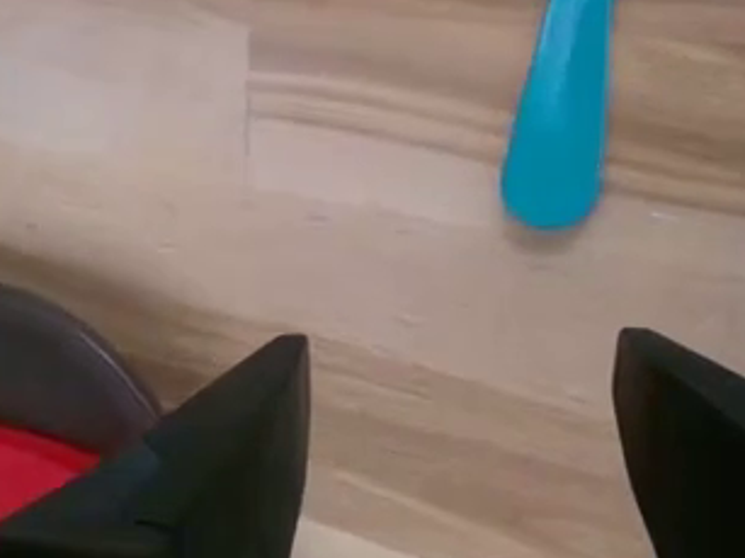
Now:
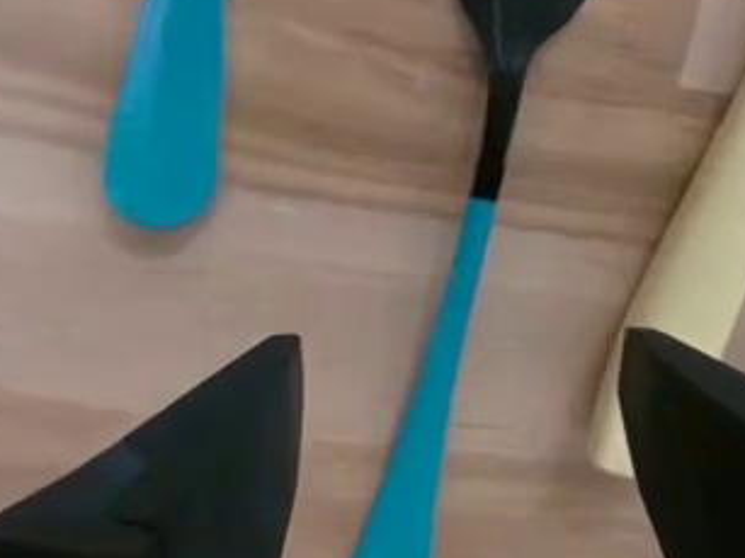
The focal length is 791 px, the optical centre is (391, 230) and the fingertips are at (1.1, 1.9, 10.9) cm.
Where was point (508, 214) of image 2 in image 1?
out of view
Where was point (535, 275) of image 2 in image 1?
out of view
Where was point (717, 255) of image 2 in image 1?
out of view
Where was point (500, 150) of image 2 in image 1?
out of view
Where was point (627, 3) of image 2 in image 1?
out of view
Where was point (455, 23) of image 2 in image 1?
out of view
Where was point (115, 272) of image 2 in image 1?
[507, 269]
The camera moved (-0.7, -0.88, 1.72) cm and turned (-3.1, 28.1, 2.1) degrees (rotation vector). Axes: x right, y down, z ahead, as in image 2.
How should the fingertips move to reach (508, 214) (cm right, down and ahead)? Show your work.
In image 1: out of view, so can't triangulate
Depth ≈ 15.5 cm
Right of the camera = (x - centre x) * depth / focal length = (508 - 391) * 15.5 / 791 = 2.3 cm
Down from the camera = (y - centre y) * depth / focal length = (214 - 230) * 15.5 / 791 = -0.3 cm
From the fingertips = (right, down, depth) - fingertips = (2.3, -0.3, 15.5) - (1.1, 1.9, 10.9) = (1.2, -2.2, 4.6) cm
Between the fingers? no
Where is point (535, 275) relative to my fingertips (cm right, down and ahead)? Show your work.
In image 1: out of view, so can't triangulate
Depth ≈ 15.9 cm
Right of the camera = (x - centre x) * depth / focal length = (535 - 391) * 15.9 / 791 = 2.9 cm
Down from the camera = (y - centre y) * depth / focal length = (275 - 230) * 15.9 / 791 = 0.9 cm
From the fingertips = (right, down, depth) - fingertips = (2.9, 0.9, 15.9) - (1.1, 1.9, 10.9) = (1.8, -1.0, 5.0) cm
Between the fingers? no
